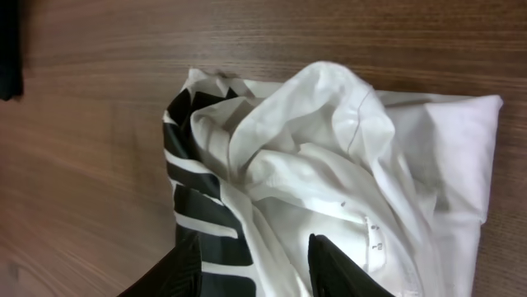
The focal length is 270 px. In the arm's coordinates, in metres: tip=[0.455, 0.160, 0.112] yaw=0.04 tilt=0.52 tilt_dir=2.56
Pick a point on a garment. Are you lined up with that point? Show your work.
Garment: at (299, 161)
Where the gripper would land: (315, 187)
Error right in the picture: about -0.011 m
Error up in the picture: about 0.015 m
Picture right, in the arm's axes = (cos(yaw), sin(yaw)) = (cos(0.04), sin(0.04)) = (0.999, 0.040)
Picture up, in the arm's axes = (-sin(yaw), cos(yaw)) = (-0.040, 0.999)
Move = error right * picture right + error up * picture up = -0.011 * (0.999, 0.040) + 0.015 * (-0.040, 0.999) = (-0.012, 0.015) m
Target = tip + move = (0.455, 0.160) + (-0.012, 0.015) = (0.443, 0.175) m
Length of the move = sqrt((-0.012)^2 + 0.015^2) = 0.019 m
Lined up (within 0.02 m)? 0.019 < 0.02, so yes
